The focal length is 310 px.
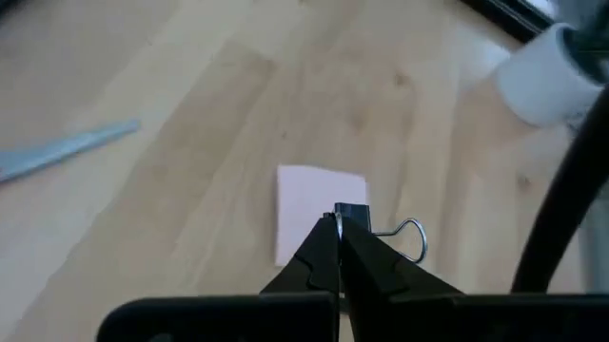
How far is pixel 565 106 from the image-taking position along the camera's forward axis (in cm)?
34.8

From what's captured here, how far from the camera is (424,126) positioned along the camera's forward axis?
0.31 meters

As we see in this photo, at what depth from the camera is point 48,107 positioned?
0.19 meters

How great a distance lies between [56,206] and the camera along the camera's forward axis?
17.6cm

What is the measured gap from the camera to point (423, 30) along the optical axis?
0.37 m

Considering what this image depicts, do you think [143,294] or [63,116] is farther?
[63,116]

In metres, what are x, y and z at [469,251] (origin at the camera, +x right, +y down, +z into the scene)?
(0.141, 0.067, 0.266)

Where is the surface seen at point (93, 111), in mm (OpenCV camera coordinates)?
(-142, -42, 203)

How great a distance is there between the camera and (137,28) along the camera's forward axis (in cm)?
23.9

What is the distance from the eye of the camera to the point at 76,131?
7.66 inches

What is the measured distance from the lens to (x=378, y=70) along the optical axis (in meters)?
0.32

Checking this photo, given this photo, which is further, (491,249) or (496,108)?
(496,108)

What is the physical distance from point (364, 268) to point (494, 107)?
372 mm

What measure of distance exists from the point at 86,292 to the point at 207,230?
71mm

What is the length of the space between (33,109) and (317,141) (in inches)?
7.54

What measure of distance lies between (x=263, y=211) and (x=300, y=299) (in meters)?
0.18

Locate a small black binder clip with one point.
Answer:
[354,218]

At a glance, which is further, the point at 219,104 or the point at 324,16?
the point at 324,16
